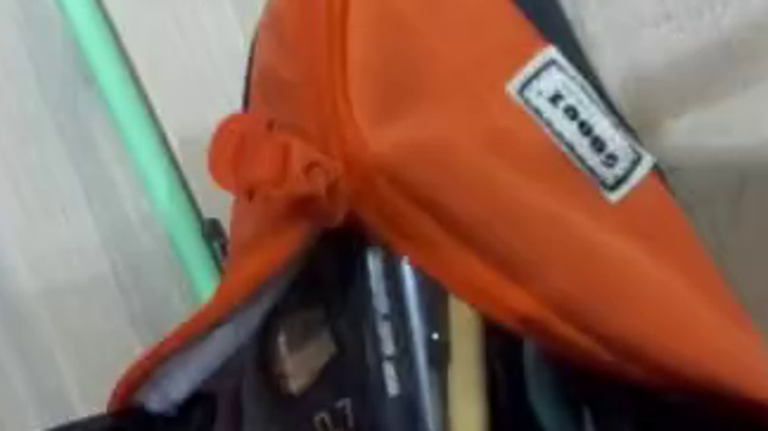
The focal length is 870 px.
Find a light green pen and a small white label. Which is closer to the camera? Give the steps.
Light green pen: at (88, 20), depth ≈ 25.6 cm
Small white label: at (551, 91), depth ≈ 19.4 cm
Compare the depths: 19.4 < 25.6
Closer to the camera: small white label
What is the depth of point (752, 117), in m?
0.225
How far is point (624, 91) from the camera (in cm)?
23.0
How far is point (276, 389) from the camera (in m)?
0.239
